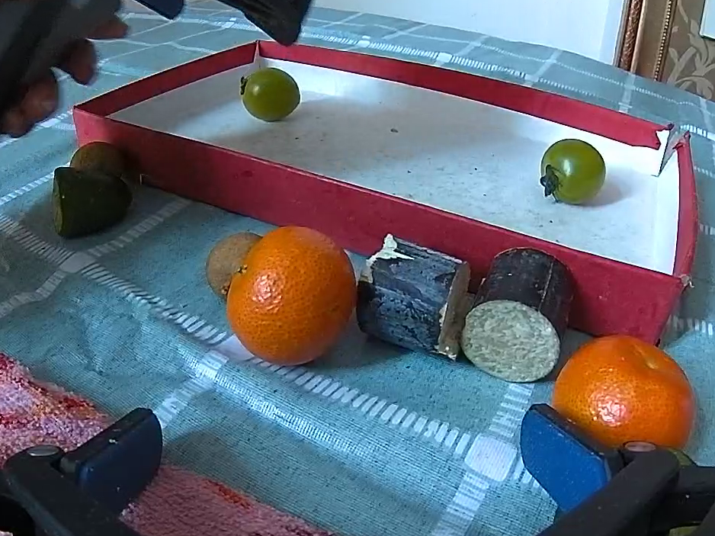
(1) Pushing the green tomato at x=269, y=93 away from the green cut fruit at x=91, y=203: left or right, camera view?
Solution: right
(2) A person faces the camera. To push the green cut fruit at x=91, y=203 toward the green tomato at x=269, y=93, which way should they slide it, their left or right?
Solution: left
